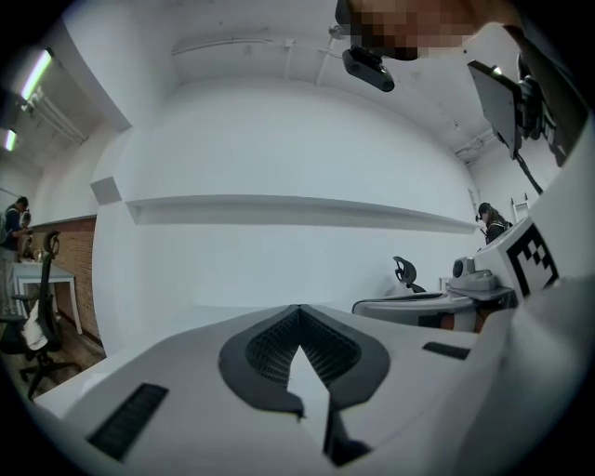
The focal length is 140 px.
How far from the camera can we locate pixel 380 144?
1101mm

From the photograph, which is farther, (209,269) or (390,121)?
(390,121)

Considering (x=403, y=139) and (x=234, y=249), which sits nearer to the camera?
(x=234, y=249)

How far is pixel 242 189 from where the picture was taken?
844 millimetres

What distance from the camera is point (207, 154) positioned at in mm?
840

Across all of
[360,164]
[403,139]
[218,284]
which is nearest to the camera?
[218,284]

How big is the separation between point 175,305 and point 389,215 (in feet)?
6.435

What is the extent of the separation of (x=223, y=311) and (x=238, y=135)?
132.2 cm

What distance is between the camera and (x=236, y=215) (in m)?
0.976

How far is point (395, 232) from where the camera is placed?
1150mm

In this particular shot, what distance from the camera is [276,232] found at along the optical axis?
1003mm

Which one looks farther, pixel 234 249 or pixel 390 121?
pixel 390 121

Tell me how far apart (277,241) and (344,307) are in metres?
0.725

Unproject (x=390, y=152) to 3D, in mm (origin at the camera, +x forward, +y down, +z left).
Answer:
(1108, -845, -906)

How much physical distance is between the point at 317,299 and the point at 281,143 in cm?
119.9

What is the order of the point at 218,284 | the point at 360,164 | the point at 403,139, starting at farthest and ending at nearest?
the point at 403,139 > the point at 360,164 > the point at 218,284

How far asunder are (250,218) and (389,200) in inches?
43.20

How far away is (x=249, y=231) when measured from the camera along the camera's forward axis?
3.198ft

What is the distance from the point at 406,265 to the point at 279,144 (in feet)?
4.060

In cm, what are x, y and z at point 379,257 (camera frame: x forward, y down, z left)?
(109.1, 17.3, -69.8)

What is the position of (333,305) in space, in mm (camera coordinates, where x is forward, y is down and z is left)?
(988, 515, -269)

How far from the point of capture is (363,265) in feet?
3.485

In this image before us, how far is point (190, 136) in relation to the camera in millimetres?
835
